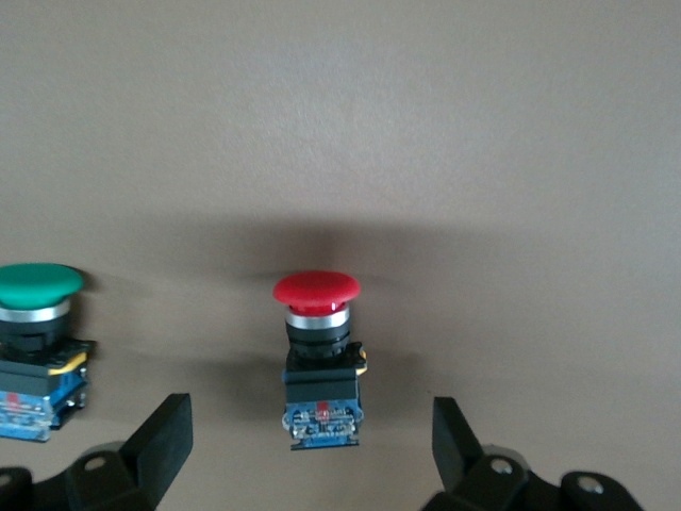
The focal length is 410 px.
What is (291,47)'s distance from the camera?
0.18m

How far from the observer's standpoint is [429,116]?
0.618ft

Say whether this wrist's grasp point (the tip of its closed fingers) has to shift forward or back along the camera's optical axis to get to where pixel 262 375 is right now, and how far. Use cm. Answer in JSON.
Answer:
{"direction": "forward", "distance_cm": 4.9}

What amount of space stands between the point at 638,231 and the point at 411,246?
110 millimetres

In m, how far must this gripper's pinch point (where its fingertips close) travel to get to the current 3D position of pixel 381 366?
0.06

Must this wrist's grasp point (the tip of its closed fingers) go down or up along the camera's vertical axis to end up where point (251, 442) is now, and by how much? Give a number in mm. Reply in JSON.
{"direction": "down", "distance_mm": 40}

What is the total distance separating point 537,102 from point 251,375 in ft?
0.63

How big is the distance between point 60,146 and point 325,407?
173 millimetres

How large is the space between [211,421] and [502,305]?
163 mm

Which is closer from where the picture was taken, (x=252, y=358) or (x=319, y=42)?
(x=319, y=42)

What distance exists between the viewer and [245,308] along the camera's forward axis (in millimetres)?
206

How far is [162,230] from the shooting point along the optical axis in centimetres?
19.9

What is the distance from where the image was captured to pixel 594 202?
195 millimetres

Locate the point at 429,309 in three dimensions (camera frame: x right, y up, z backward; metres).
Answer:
(0.043, -0.026, -0.205)

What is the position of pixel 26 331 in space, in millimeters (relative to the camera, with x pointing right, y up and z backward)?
(-140, -33, -180)

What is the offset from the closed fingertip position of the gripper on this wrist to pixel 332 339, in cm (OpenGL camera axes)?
(0.6, 2.4, -1.8)

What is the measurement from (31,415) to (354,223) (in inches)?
6.85

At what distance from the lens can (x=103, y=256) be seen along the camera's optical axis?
20.2 centimetres

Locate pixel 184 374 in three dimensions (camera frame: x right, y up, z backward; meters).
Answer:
(-0.082, -0.061, -0.213)

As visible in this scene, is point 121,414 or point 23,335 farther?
point 121,414

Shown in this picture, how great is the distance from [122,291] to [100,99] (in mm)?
91

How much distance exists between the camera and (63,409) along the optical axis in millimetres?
198

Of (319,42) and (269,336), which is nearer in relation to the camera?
(319,42)

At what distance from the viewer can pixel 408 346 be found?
20.9cm

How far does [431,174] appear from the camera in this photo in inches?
7.61
